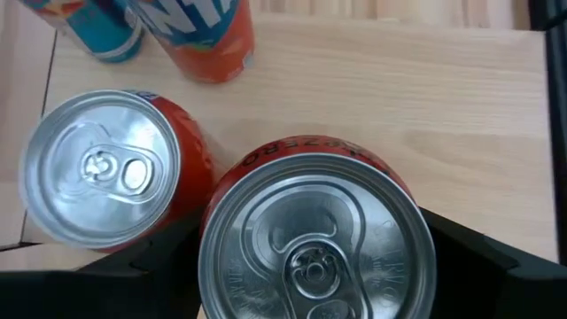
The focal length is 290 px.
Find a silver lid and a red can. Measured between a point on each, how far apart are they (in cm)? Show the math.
Silver lid: at (317, 252), depth: about 7.3 cm
Red can: at (199, 27), depth: about 15.1 cm
Difference in the image plane: about 10.7 cm
Depth difference = 15.1 - 7.3 = 7.8 cm
Distance = sqrt(difference in the image plane^2 + depth difference^2) = sqrt(10.7^2 + 7.8^2) = 13.2 cm
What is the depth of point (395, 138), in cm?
22.9
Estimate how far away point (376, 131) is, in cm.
23.0
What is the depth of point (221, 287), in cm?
7.2
